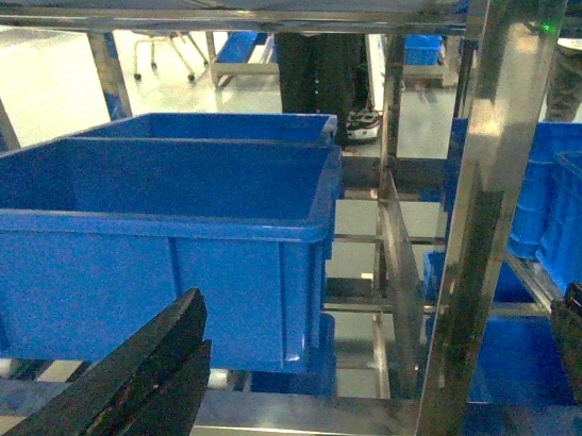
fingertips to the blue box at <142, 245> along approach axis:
0.237 meters
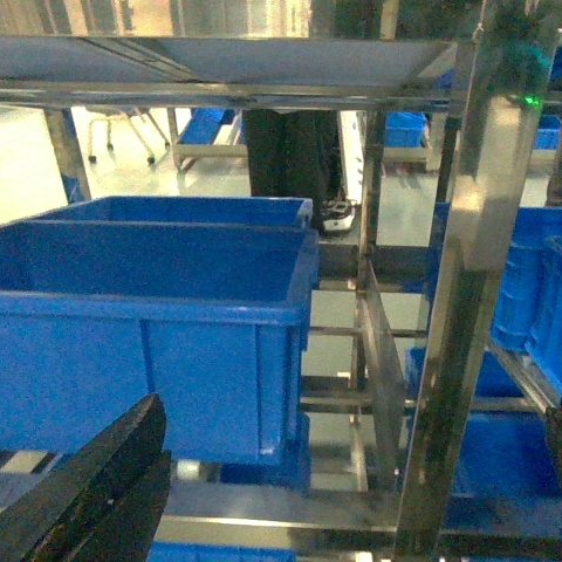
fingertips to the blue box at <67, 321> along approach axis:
0.264 meters
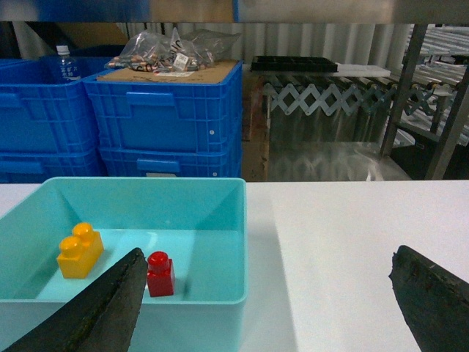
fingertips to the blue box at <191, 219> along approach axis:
0.322 meters
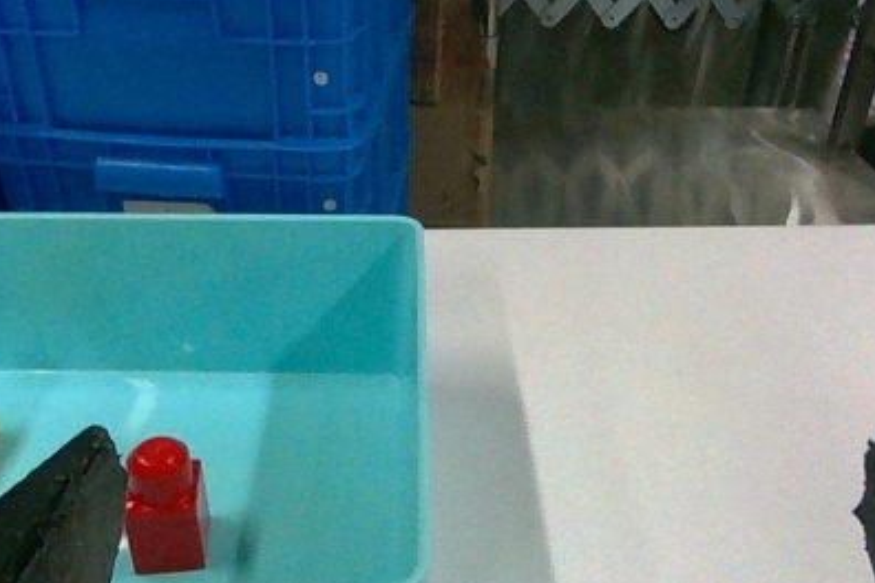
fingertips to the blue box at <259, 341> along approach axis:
0.322 meters
